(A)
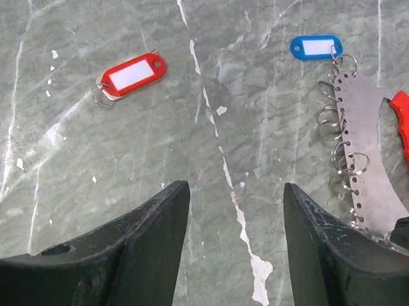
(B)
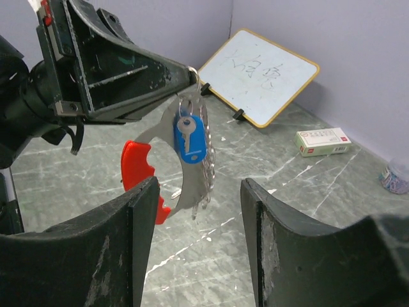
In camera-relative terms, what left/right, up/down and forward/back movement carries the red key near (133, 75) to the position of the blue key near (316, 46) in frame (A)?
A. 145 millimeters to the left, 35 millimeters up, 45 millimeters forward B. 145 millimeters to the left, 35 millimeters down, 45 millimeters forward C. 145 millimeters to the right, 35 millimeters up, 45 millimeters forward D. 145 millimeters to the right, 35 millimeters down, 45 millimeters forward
C. 145 millimeters to the right, 35 millimeters up, 45 millimeters forward
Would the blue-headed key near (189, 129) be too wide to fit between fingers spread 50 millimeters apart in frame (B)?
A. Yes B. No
B. No
